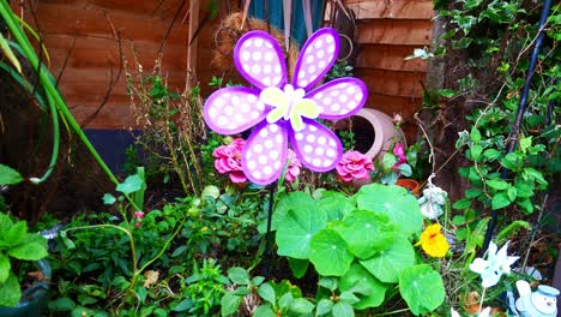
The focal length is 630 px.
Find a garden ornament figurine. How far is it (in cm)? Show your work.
Position in the image: (285, 105)
Edge pixels: (241, 162), (338, 36)
Span in pixels = sqrt((338 - 241)^2 + (162 - 36)^2) = 159 px
True span: about 25.2 cm
Depth = focal length * true span / span in pixels = 630 * 25.2 / 159 = 99.8 cm
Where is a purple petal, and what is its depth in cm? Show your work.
Position in the image: (265, 153)
Edge pixels: (255, 183), (275, 123)
Span in pixels = sqrt((275 - 255)^2 + (183 - 123)^2) = 63 px
True span: about 9.9 cm
Depth = focal length * true span / span in pixels = 630 * 9.9 / 63 = 99.0 cm
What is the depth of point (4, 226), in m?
0.915
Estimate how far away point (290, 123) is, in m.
1.011
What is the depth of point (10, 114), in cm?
124.5
